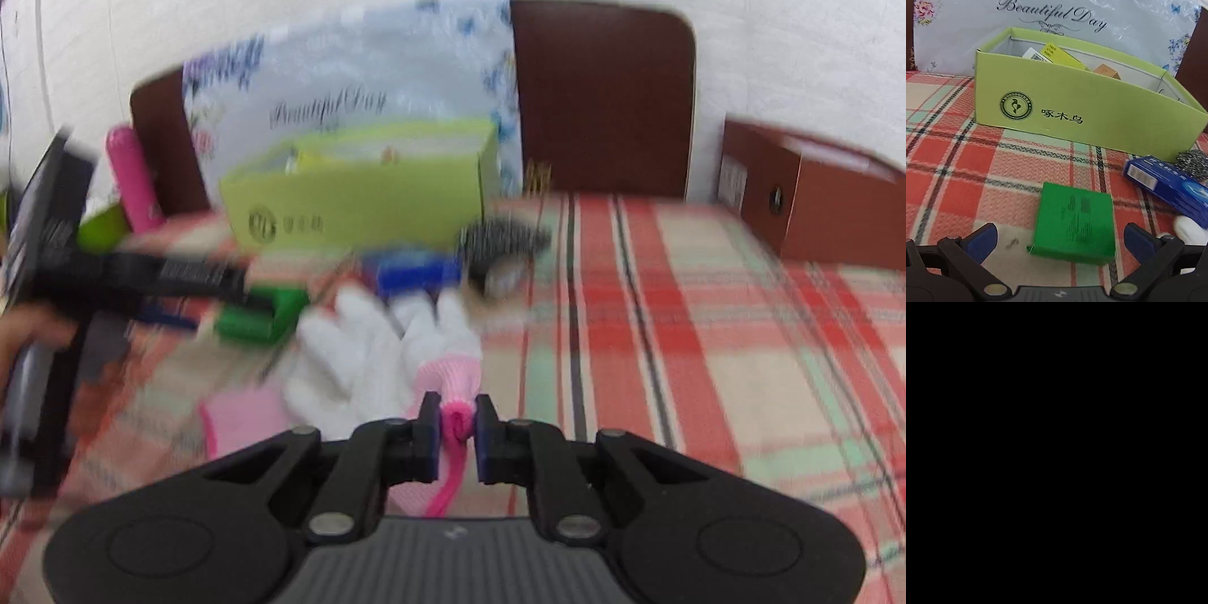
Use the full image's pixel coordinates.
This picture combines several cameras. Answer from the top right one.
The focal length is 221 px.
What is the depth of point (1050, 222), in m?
0.159
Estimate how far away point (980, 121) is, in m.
0.238
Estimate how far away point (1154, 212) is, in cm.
21.4
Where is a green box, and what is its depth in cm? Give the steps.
Location: (1075, 226)
Opposite edges: (1036, 217), (1114, 232)
Span in the image = √((1114 − 1036)² + (232 − 217)²) = 79 px
Actual span ≈ 6.1 cm
Distance = focal length × actual span / span in the image = 221 × 6.1 / 79 = 17.1 cm
